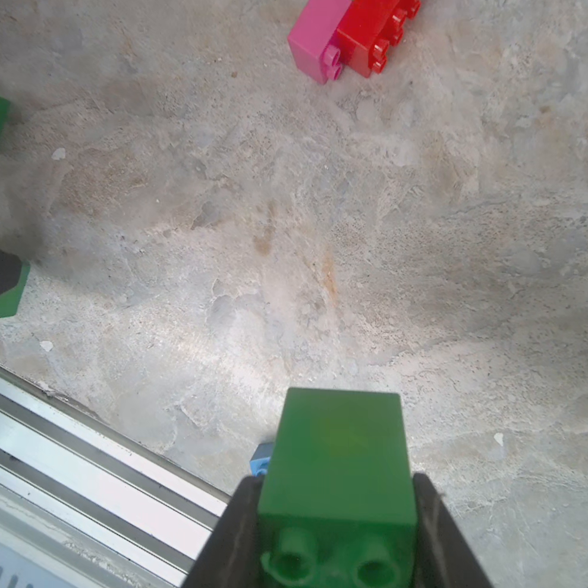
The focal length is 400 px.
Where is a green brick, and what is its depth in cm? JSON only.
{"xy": [339, 503], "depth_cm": 7.8}
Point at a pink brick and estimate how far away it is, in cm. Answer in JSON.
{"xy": [315, 52], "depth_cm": 20.2}
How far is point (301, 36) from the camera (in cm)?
20.2
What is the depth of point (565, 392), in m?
0.225
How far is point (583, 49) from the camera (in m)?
0.221
